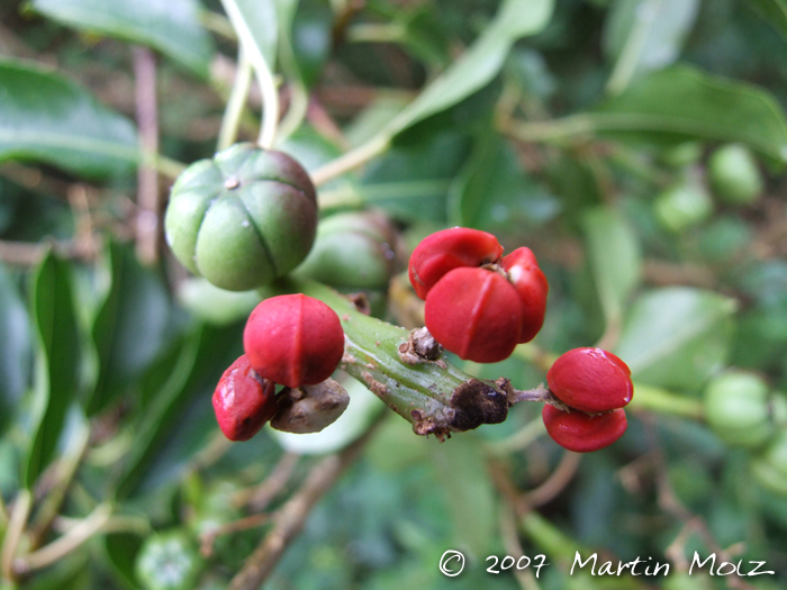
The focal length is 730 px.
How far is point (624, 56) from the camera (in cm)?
18.4
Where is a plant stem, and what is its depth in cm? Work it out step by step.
Pixel: (408, 381)
Opposite edges: (285, 284), (498, 421)
Size in pixels = sqrt((498 - 285)^2 + (421 - 284)^2) = 253 px
True size: about 2.4 cm
Distance from the camera = focal length * true size / size in pixels = 730 * 2.4 / 253 = 6.9 cm
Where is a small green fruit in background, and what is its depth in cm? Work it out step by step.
Pixel: (242, 217)
Opposite edges: (166, 241), (315, 193)
Size in pixels = sqrt((315 - 166)^2 + (241 - 193)^2) = 157 px
True size: about 1.8 cm
Distance from the camera = focal length * true size / size in pixels = 730 * 1.8 / 157 = 8.4 cm
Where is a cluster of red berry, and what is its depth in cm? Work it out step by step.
Pixel: (276, 360)
Opposite edges: (220, 427), (324, 303)
Size in pixels = sqrt((324 - 220)^2 + (427 - 303)^2) = 162 px
True size: about 1.5 cm
Distance from the camera = focal length * true size / size in pixels = 730 * 1.5 / 162 = 6.8 cm
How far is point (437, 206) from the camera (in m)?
0.145
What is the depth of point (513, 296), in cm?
6.3
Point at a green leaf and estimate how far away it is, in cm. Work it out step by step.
Pixel: (53, 361)
Opposite edges: (30, 487), (57, 257)
Size in pixels = sqrt((57 - 30)^2 + (487 - 257)^2) = 232 px
True size: about 4.1 cm
Distance from the camera = focal length * true size / size in pixels = 730 * 4.1 / 232 = 12.9 cm
